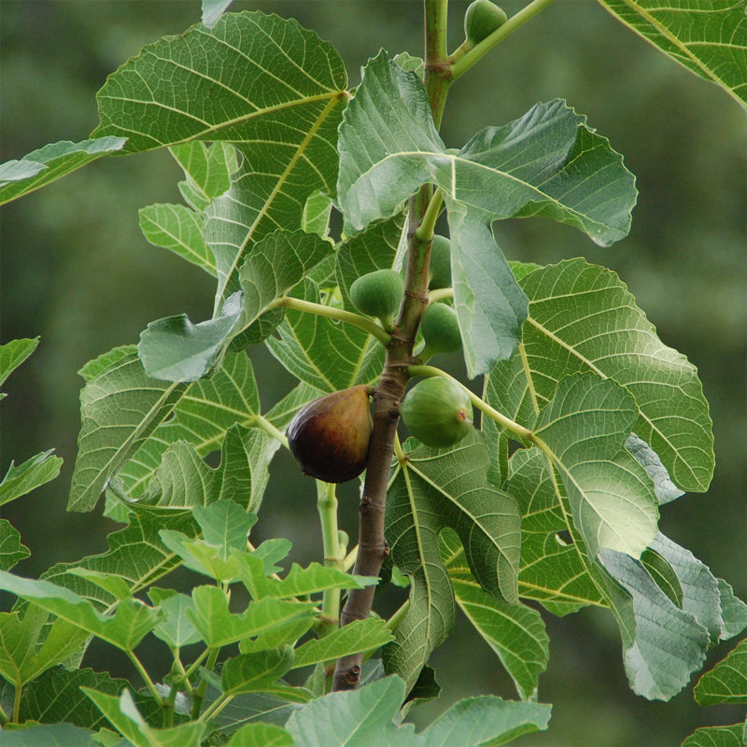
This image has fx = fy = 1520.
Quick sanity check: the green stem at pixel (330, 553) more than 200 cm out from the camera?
nope
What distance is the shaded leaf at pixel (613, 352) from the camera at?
~81 cm
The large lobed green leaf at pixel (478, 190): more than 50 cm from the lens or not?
yep
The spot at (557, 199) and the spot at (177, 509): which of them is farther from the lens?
the spot at (177, 509)
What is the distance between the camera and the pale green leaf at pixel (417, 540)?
~78 cm
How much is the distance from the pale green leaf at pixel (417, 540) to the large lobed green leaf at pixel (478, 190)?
~20 cm
